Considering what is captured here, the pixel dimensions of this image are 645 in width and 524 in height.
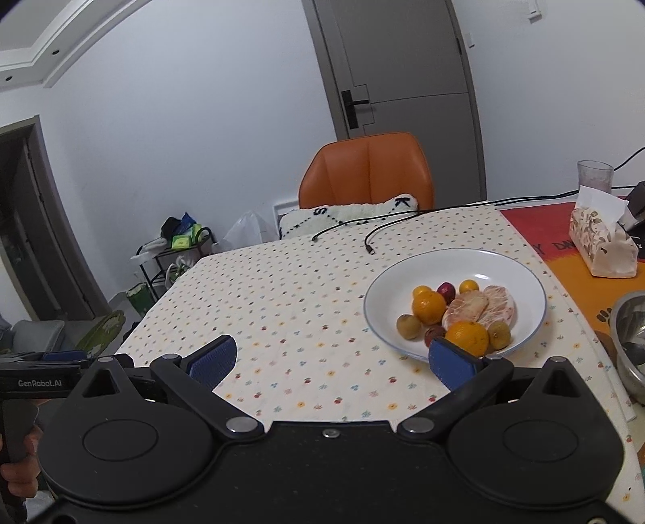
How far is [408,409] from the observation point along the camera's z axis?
0.793ft

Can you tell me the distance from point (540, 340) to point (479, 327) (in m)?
0.088

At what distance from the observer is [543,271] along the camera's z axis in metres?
0.345

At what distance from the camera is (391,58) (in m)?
1.418

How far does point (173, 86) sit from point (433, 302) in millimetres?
2117

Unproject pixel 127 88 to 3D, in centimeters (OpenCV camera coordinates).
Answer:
(-150.1, -130.6, 154.4)

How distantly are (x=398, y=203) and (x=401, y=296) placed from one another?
0.564 metres

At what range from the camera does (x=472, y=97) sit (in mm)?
1471

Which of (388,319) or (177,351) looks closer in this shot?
(388,319)

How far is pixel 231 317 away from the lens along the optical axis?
448mm

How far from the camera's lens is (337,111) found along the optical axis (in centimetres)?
160.5

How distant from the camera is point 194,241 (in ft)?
6.107

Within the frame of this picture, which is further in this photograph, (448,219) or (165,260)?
(165,260)

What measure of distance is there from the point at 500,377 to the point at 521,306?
0.894 ft

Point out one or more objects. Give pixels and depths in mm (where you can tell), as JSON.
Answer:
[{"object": "metal bowl", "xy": [627, 339]}, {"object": "tissue box", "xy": [602, 246]}, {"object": "white plate", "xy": [520, 266], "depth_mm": 318}, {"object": "glass", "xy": [594, 175]}]

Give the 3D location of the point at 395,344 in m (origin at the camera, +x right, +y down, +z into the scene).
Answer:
(0.062, 0.075, 0.281)

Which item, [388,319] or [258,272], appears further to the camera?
[258,272]

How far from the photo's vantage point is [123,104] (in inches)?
62.98
